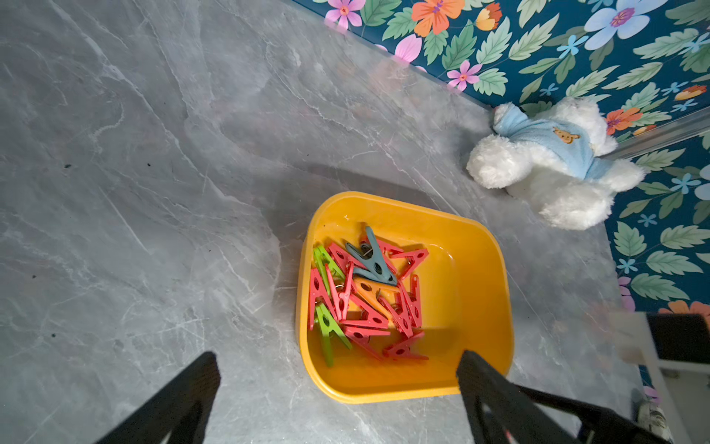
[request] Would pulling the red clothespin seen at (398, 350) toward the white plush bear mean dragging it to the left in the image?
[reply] no
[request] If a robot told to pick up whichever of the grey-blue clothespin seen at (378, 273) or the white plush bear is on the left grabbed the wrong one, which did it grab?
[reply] the white plush bear
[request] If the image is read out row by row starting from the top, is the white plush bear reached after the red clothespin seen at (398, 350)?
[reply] no
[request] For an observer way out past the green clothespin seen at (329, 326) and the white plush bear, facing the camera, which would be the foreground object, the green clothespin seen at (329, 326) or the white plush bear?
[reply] the white plush bear
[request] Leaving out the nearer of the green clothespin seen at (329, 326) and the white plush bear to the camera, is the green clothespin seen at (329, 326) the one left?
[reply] no
